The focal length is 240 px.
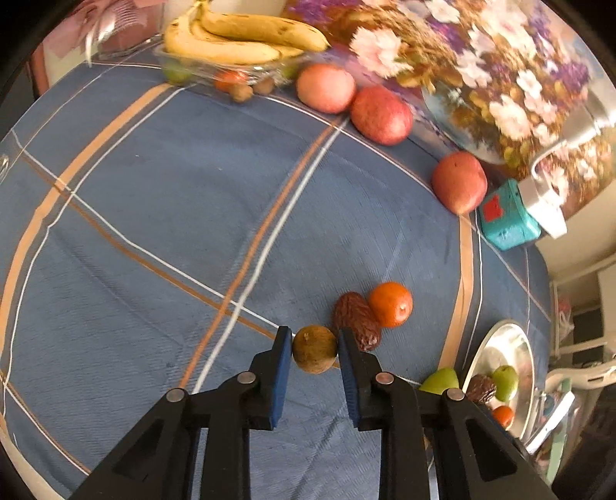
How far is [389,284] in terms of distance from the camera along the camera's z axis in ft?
0.564

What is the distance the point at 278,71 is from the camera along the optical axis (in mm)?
184

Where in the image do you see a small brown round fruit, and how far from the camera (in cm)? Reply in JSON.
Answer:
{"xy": [315, 349], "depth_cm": 11.2}

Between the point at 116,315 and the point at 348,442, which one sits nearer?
the point at 116,315

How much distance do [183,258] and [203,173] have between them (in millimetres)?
77

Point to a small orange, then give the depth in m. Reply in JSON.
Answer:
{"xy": [391, 304], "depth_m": 0.164}

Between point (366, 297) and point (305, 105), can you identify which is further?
point (305, 105)

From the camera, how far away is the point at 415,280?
206 millimetres

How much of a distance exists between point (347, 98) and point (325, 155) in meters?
0.091

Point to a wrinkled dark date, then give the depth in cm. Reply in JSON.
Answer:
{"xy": [356, 320], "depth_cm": 15.3}

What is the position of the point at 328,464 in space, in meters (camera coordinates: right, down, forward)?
(0.013, 0.152, 0.137)

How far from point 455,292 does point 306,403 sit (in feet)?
0.608

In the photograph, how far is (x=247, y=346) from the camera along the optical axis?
0.489 feet

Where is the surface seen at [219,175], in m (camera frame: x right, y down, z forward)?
(-0.077, -0.080, 0.177)

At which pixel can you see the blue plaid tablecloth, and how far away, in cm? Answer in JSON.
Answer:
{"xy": [154, 215], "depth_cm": 15.0}

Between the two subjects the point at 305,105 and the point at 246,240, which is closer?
the point at 246,240

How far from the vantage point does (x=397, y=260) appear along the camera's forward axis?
0.205 metres

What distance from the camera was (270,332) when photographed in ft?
0.514

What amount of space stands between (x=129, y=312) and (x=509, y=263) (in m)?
0.490

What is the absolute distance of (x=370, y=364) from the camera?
8.9 centimetres

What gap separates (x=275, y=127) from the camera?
0.209 meters
